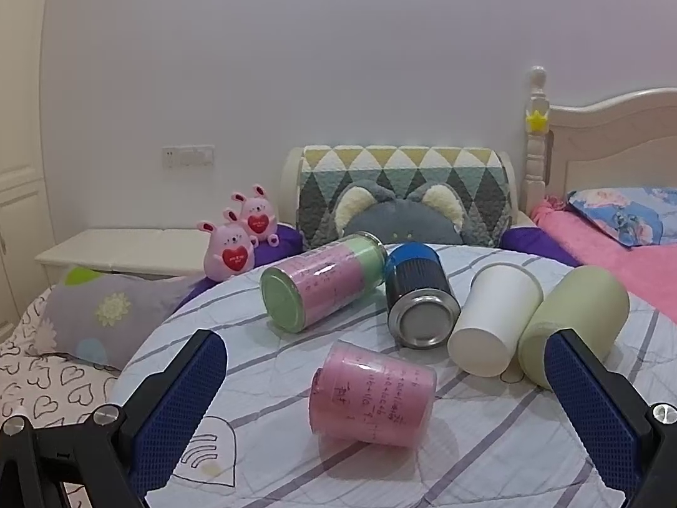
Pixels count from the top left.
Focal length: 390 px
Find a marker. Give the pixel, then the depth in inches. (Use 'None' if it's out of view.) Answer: None
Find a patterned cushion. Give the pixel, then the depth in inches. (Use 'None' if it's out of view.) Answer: x=404, y=191, 45.2 in
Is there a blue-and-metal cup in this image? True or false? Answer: true
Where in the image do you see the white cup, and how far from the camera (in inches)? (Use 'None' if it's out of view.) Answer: x=496, y=319, 11.1 in
